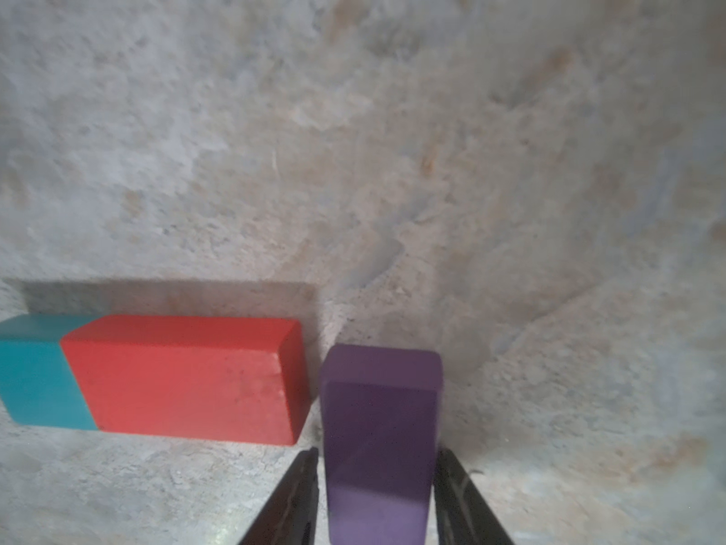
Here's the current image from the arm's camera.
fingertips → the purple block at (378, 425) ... 1.1 inches.
